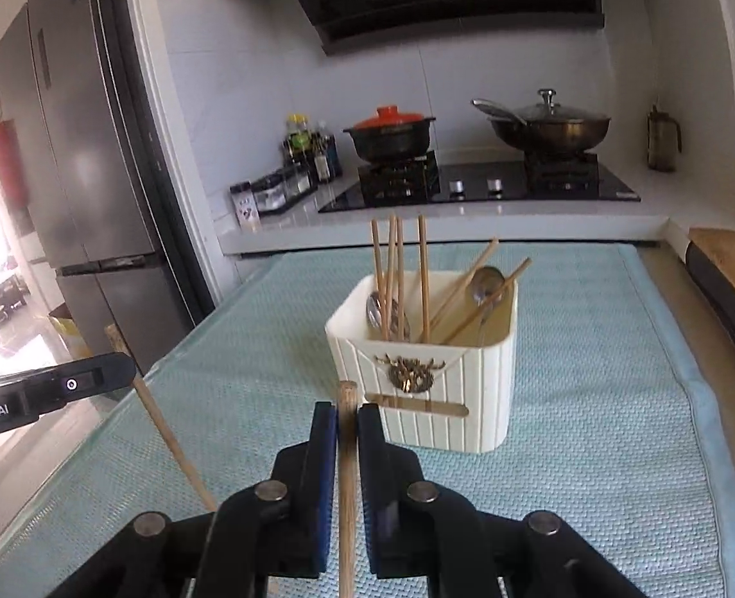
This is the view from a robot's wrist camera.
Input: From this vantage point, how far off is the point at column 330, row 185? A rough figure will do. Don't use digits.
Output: one thousand two hundred fifteen millimetres
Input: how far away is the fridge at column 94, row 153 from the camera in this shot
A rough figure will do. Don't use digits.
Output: eight hundred seventy-eight millimetres
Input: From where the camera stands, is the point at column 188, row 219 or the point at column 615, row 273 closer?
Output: the point at column 615, row 273
